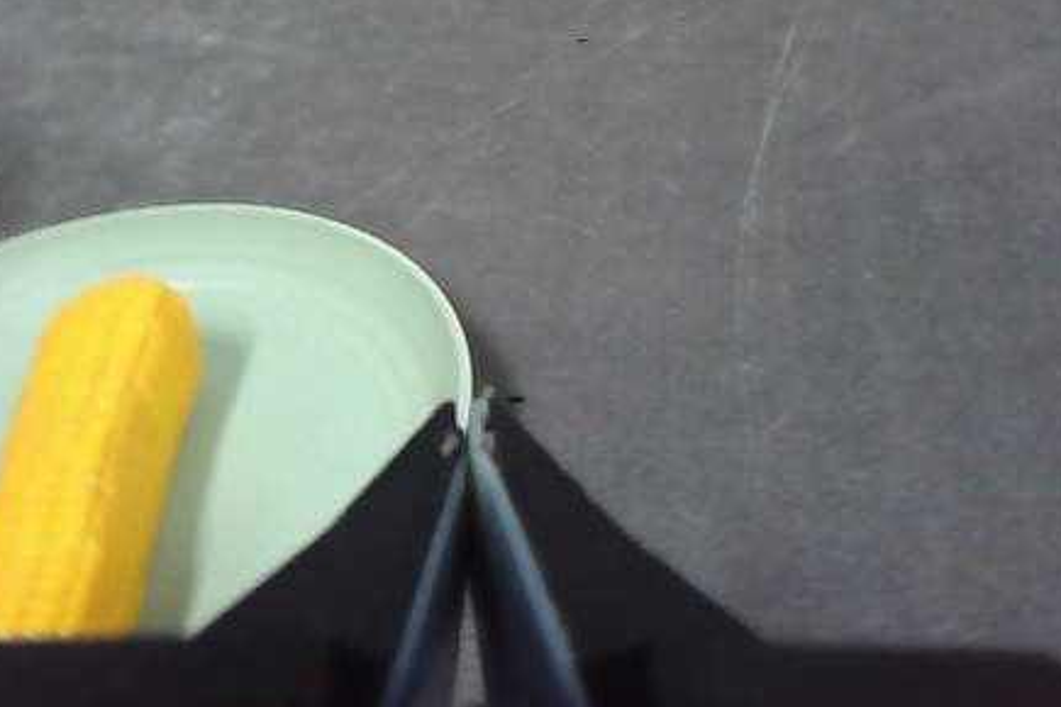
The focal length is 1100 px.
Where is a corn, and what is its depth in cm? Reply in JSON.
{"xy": [69, 525], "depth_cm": 23.8}
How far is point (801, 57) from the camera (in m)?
0.473
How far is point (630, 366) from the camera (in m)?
0.319
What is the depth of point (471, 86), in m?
0.478
